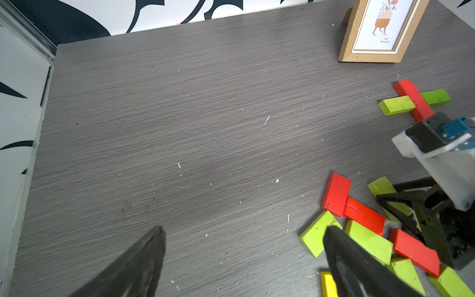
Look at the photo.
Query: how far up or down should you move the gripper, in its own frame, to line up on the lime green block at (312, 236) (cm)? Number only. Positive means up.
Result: -13.7
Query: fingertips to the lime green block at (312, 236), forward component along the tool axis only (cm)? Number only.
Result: 9.6
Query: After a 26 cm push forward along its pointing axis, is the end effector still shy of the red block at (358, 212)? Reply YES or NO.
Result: NO.
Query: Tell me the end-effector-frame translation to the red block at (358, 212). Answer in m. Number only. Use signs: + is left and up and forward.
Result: -0.182, -0.120, 0.122
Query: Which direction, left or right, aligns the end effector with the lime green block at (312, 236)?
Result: right
